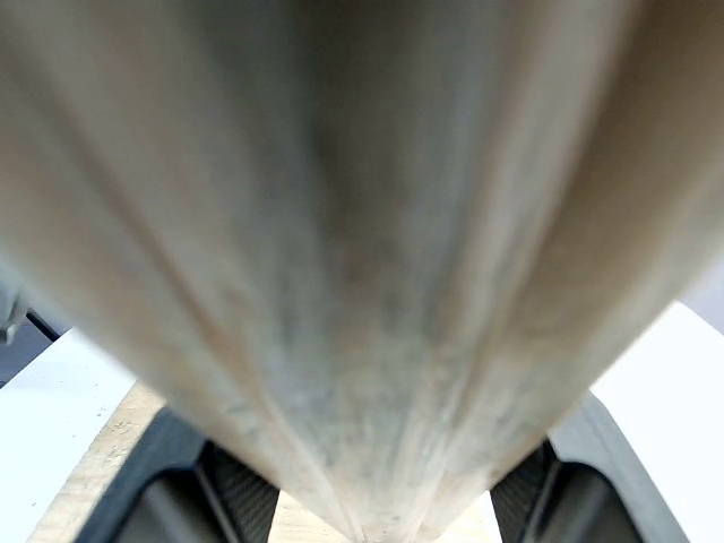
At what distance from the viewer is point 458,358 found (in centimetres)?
5.6

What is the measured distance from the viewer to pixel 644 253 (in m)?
0.05

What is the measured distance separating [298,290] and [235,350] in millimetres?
16

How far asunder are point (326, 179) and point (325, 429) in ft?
0.14

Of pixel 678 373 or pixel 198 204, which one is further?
pixel 678 373

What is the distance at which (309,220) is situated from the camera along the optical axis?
5.3 cm

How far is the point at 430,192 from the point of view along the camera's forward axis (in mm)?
51

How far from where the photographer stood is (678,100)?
48 millimetres

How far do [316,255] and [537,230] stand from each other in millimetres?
34

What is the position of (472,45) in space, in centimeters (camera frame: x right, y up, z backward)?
(1.3, 3.4, -4.8)

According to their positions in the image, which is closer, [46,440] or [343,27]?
[343,27]

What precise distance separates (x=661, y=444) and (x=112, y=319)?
33.0cm

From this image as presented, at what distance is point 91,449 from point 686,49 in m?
0.35

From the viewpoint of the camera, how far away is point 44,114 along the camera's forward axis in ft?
0.17

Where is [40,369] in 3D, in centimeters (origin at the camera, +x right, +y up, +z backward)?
(-29.9, -7.2, -30.4)

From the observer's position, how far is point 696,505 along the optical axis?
0.21 metres

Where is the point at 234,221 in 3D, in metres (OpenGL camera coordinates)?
(-0.022, 0.010, -0.053)

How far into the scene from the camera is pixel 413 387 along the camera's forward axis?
5.8 cm

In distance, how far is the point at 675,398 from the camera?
0.919 feet

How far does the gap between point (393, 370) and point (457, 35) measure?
1.97 inches

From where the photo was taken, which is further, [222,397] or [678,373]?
[678,373]
